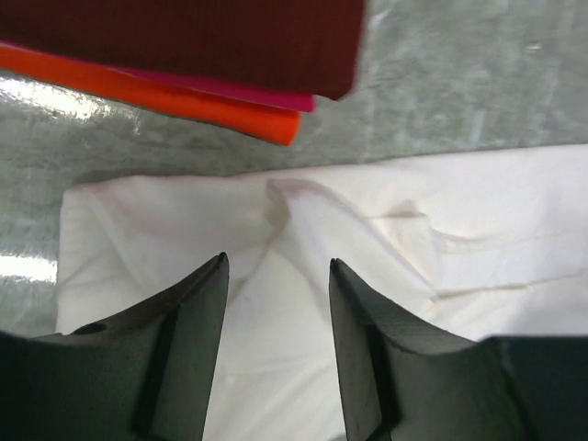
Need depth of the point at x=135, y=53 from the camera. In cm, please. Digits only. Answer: 13.3
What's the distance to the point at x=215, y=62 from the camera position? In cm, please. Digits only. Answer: 14.6
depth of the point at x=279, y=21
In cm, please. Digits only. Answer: 15.0
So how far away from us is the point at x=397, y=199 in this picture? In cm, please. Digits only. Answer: 30.2
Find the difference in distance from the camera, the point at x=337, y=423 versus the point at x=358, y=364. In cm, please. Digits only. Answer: 23.0
